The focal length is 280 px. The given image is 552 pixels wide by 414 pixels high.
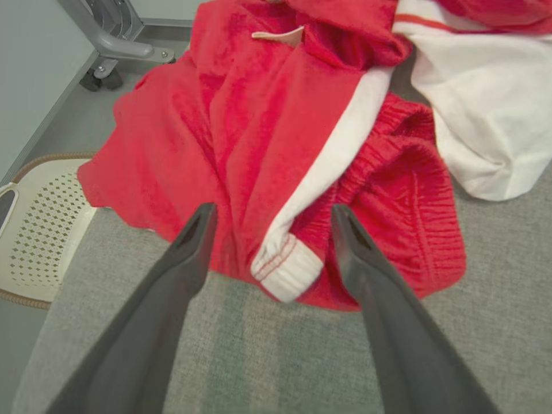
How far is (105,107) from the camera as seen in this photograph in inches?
28.43

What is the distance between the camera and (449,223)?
0.370ft

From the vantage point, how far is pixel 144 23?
74.1 centimetres

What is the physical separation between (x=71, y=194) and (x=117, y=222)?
1.601 ft

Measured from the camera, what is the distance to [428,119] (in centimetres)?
13.7

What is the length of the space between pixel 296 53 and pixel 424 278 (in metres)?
0.123

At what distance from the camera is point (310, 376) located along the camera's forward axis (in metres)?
0.126

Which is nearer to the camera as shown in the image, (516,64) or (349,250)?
(349,250)

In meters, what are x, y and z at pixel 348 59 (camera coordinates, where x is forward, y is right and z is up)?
(0.153, 0.040, 0.082)

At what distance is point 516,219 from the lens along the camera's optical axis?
13.4 cm

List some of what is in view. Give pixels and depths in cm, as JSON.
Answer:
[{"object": "white ribbed cuff", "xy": [289, 270], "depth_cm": 9.7}, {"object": "white perforated basket", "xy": [36, 230], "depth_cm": 50.0}, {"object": "garment", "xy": [140, 167], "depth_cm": 16.6}]

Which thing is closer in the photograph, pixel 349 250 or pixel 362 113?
pixel 349 250

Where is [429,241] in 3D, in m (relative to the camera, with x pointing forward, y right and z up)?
(0.112, 0.061, -0.013)

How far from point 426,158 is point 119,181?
0.171 metres

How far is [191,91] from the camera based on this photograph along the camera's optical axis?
0.165 metres

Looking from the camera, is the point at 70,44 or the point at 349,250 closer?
the point at 349,250

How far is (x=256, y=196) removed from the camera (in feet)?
0.351

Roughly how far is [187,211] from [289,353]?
8.3 cm
